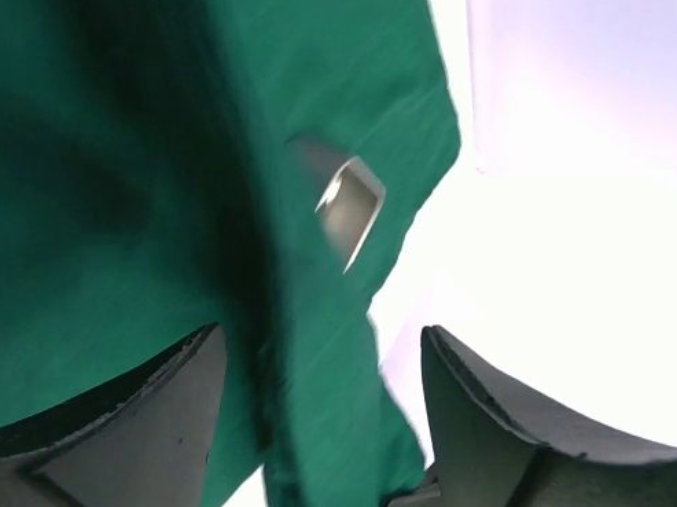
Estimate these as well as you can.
camera depth of pixel 257,445 (mm) ... 309
pixel 375,290 camera distance (mm) ... 518
pixel 624,407 range from camera (mm) ... 782
